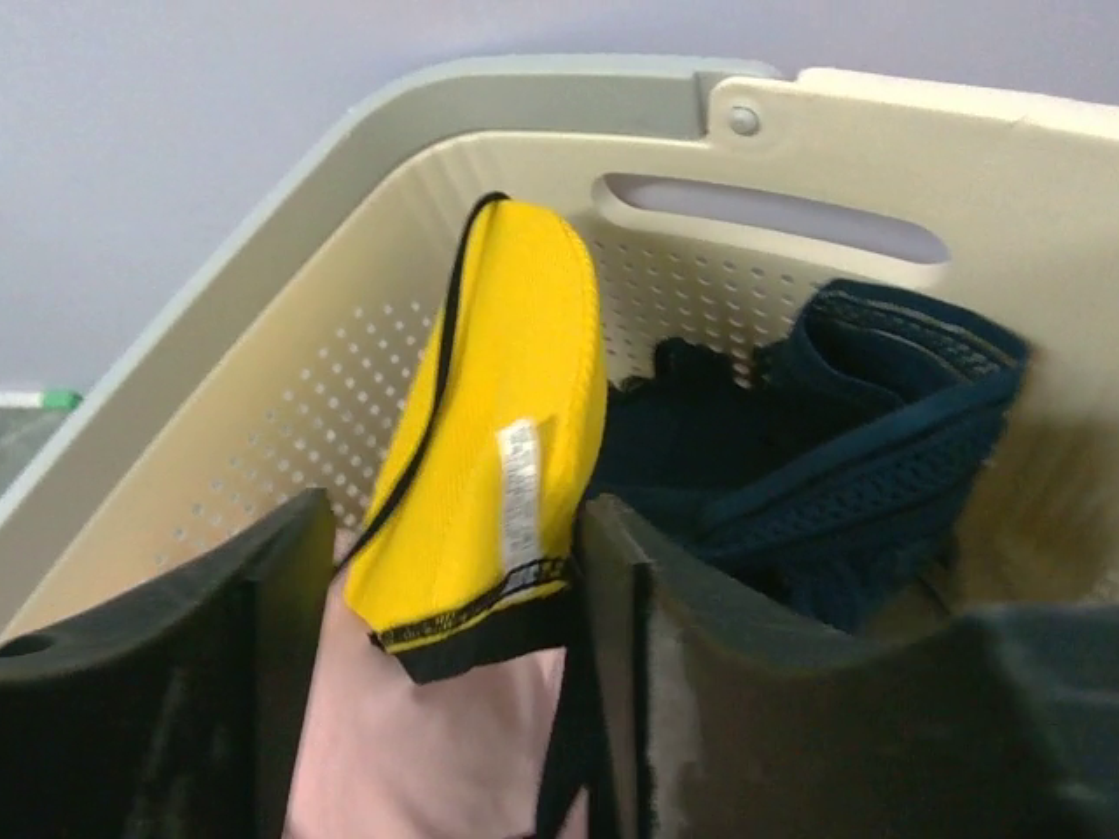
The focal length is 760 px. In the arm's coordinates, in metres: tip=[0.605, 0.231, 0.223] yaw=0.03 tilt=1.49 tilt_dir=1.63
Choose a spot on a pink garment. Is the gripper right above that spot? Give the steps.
Pink garment: pixel (420, 752)
Where the gripper would land: (473, 528)
Error right in the picture: about -0.049 m
Error up in the picture: about -0.024 m
Picture right, in the arm's axes = (cos(yaw), sin(yaw)) = (cos(0.03), sin(0.03)) = (1.000, 0.030)
Picture up, in the arm's axes = (-sin(yaw), cos(yaw)) = (-0.030, 1.000)
Move = error right * picture right + error up * picture up = -0.049 * (1.000, 0.030) + (-0.024) * (-0.030, 1.000) = (-0.048, -0.025) m
New position = tip + move = (0.605, 0.231) + (-0.048, -0.025) = (0.557, 0.206) m
Distance to move = sqrt((-0.048)^2 + (-0.025)^2) = 0.054 m
Lined up (within 0.02 m)? 0.054 >= 0.02, so no
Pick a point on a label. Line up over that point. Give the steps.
Label: pixel (518, 436)
Where the gripper would land: (473, 528)
Error right in the picture: about 0.012 m
Error up in the picture: about 0.018 m
Picture right, in the arm's axes = (cos(yaw), sin(yaw)) = (cos(0.03), sin(0.03)) = (1.000, 0.030)
Picture up, in the arm's axes = (-sin(yaw), cos(yaw)) = (-0.030, 1.000)
Move = error right * picture right + error up * picture up = 0.012 * (1.000, 0.030) + 0.018 * (-0.030, 1.000) = (0.011, 0.018) m
New position = tip + move = (0.605, 0.231) + (0.011, 0.018) = (0.616, 0.249) m
Distance to move = sqrt(0.011^2 + 0.018^2) = 0.021 m
Already lined up (within 0.02 m)? 0.021 >= 0.02, so no
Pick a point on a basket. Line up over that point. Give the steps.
Basket: pixel (240, 411)
Where the gripper would land: (473, 528)
Error right in the picture: about -0.102 m
Error up in the picture: about 0.081 m
Picture right, in the arm's axes = (cos(yaw), sin(yaw)) = (cos(0.03), sin(0.03)) = (1.000, 0.030)
Picture up, in the arm's axes = (-sin(yaw), cos(yaw)) = (-0.030, 1.000)
Move = error right * picture right + error up * picture up = -0.102 * (1.000, 0.030) + 0.081 * (-0.030, 1.000) = (-0.104, 0.078) m
New position = tip + move = (0.605, 0.231) + (-0.104, 0.078) = (0.501, 0.309) m
Distance to move = sqrt((-0.104)^2 + 0.078^2) = 0.130 m
Already lined up (within 0.02 m)? 0.130 >= 0.02, so no
